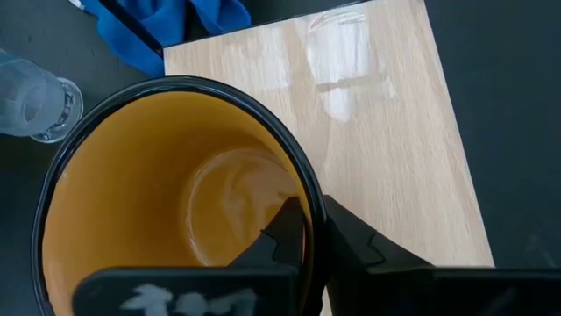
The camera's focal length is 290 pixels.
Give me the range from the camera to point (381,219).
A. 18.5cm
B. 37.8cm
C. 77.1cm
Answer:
A
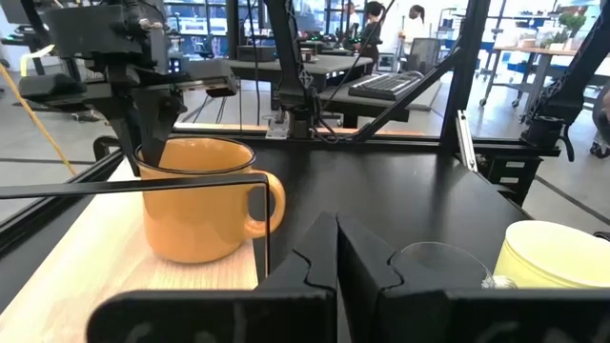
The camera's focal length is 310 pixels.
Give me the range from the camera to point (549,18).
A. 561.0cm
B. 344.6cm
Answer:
B
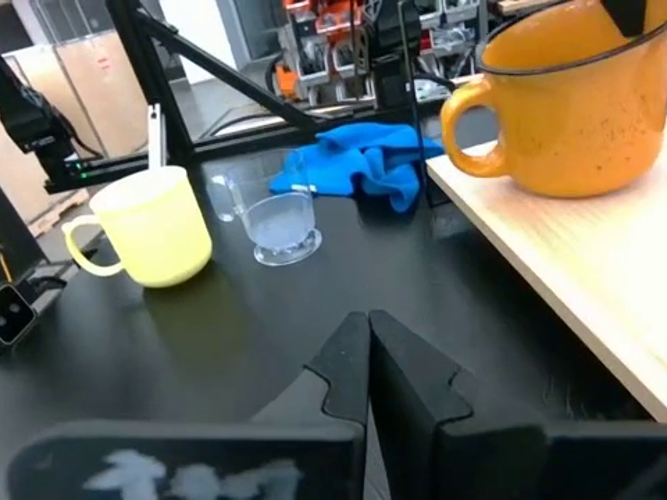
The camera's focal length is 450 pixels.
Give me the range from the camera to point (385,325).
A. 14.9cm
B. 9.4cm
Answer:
B
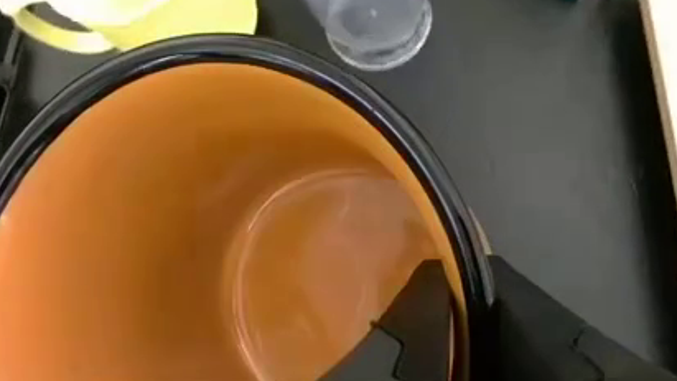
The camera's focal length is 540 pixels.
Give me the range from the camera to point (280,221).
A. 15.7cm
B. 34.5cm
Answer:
A
